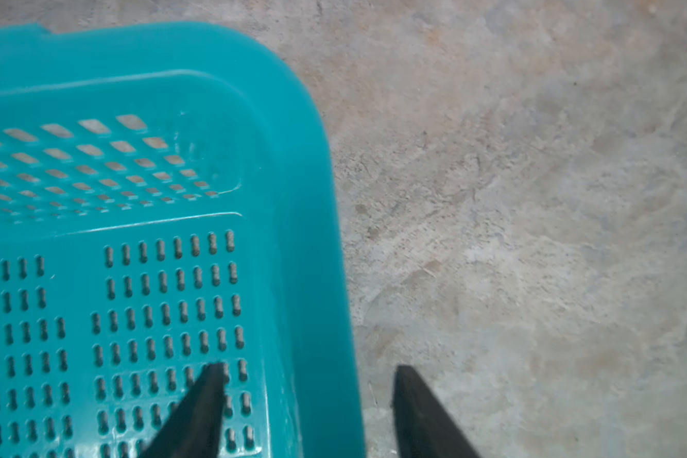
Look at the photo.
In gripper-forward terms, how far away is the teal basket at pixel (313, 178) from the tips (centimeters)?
1.8 cm more.
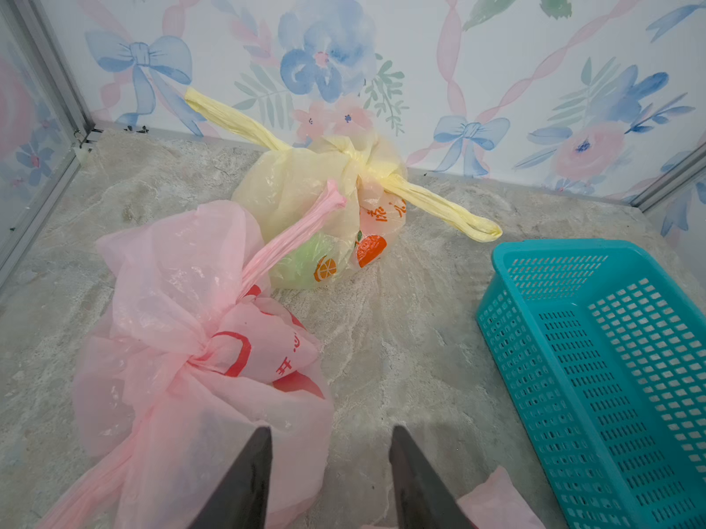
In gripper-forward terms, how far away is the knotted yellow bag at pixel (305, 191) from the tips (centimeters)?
24.3 cm more.
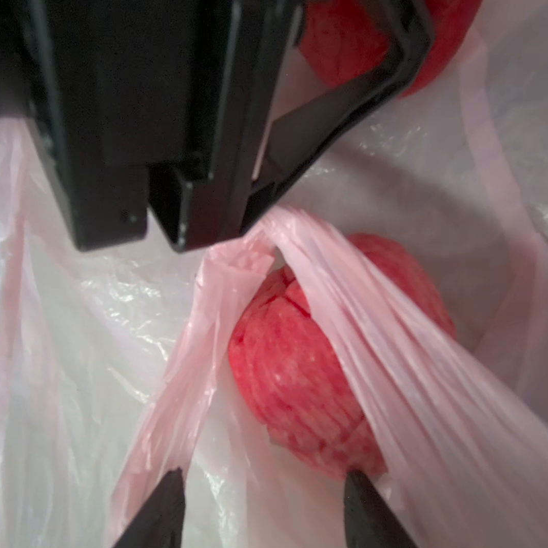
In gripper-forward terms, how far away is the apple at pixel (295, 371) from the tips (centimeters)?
2.7 cm more.
